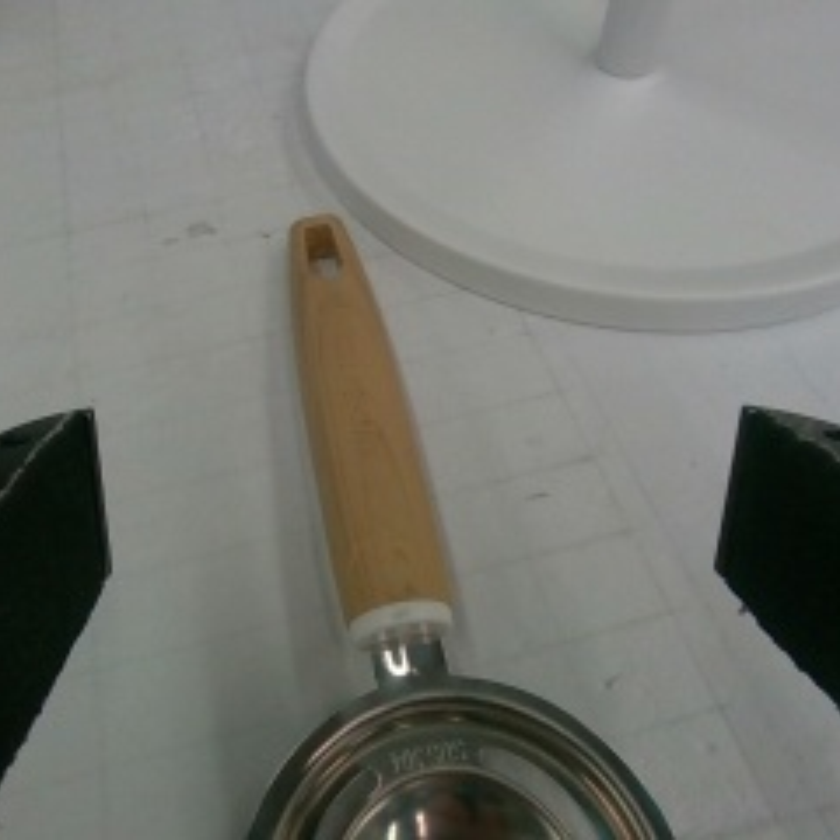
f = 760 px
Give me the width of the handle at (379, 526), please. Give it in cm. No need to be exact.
2 cm
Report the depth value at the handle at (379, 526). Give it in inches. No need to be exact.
6 in
